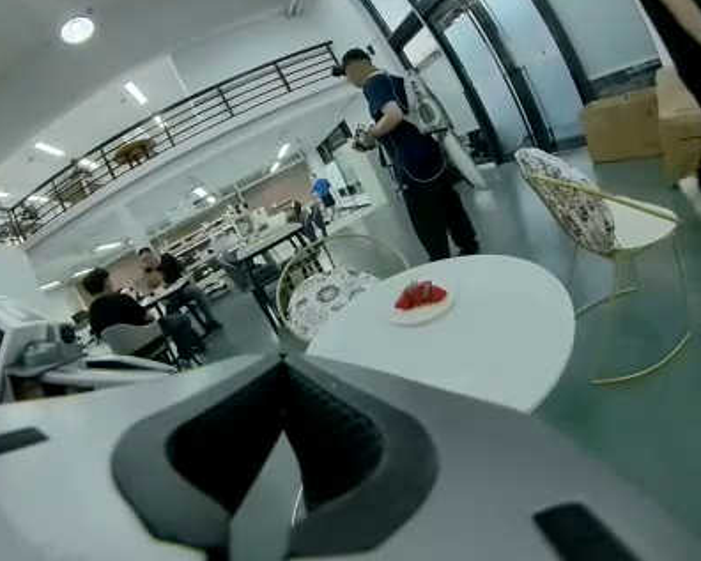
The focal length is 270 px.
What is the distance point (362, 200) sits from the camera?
5.577 metres

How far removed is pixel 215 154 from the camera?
4.025m

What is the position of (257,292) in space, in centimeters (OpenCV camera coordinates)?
(-85.7, 13.3, 240.7)

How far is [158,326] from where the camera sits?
1821 millimetres

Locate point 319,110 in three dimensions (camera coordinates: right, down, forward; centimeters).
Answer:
(-50.1, -333.8, 459.6)

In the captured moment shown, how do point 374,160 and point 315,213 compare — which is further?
point 374,160

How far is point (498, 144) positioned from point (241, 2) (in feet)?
17.776

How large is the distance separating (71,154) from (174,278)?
405.7 centimetres

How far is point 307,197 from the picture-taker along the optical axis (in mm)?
5092

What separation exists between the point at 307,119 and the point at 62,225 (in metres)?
5.375

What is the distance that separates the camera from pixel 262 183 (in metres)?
4.742

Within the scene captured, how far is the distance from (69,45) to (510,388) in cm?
633.5

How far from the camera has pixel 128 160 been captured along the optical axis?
359.8cm

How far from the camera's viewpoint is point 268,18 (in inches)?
146.15

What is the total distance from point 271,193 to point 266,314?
123.98 inches

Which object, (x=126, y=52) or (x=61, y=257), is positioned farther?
(x=61, y=257)

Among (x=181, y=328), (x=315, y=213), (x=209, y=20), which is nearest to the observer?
(x=181, y=328)

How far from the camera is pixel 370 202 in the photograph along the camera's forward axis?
220.71 inches

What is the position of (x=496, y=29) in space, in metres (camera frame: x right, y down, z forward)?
(2.080, -3.011, 2.413)

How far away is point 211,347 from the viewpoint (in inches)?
104.98

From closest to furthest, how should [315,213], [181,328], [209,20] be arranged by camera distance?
1. [181,328]
2. [315,213]
3. [209,20]

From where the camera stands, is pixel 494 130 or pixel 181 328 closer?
pixel 181 328

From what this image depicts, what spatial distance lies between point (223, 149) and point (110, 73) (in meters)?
2.810
